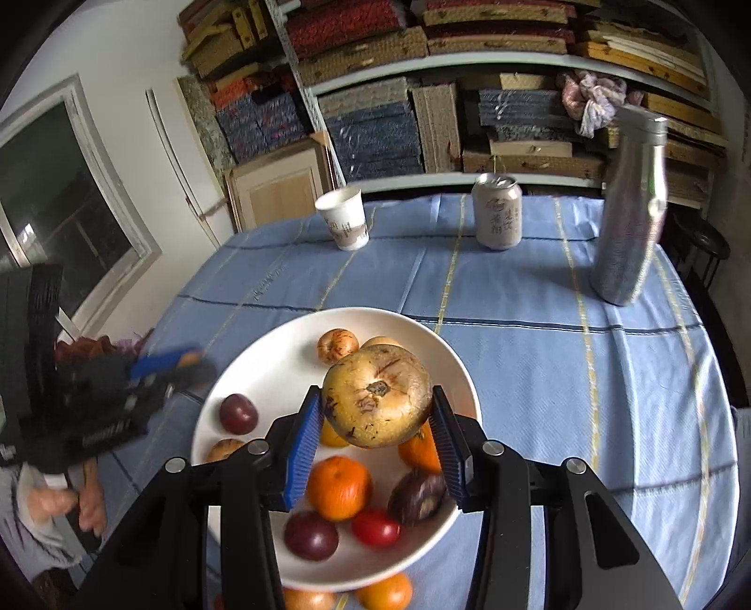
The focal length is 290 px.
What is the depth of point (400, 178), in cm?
118.2
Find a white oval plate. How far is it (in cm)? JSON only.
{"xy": [277, 369], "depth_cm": 28.9}
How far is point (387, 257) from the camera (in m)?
0.40
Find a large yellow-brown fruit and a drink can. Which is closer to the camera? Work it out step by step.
Large yellow-brown fruit: at (376, 390), depth ~ 10.5 cm
Drink can: at (496, 194), depth ~ 29.8 cm
Depths: 10.5 < 29.8
Closer to the camera: large yellow-brown fruit
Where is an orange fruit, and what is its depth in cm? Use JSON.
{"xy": [340, 485], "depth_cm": 16.0}
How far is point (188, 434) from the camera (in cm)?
27.3
